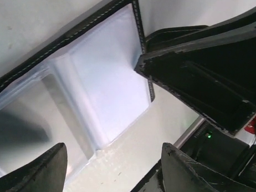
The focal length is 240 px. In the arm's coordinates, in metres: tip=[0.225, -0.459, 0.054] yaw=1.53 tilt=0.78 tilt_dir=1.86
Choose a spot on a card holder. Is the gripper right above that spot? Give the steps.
Card holder: pixel (18, 76)
Spot straight below the gripper: (81, 123)
Error right in the picture ≈ -0.033 m
Error up in the picture ≈ 0.048 m
Picture right, in the arm's axes = (cos(yaw), sin(yaw)) = (cos(1.53), sin(1.53)) = (0.041, 0.999)
Picture up, in the arm's axes = (-sin(yaw), cos(yaw)) = (-0.999, 0.041)
Move = error right × picture right + error up × picture up = -0.033 × (0.041, 0.999) + 0.048 × (-0.999, 0.041) = (-0.049, -0.031) m
New position = tip + move = (0.225, -0.459) + (-0.049, -0.031) = (0.176, -0.490) m
Length of the move = √((-0.049)² + (-0.031)²) = 0.058 m
Lined up (within 0.02 m)? 0.058 ≥ 0.02, so no
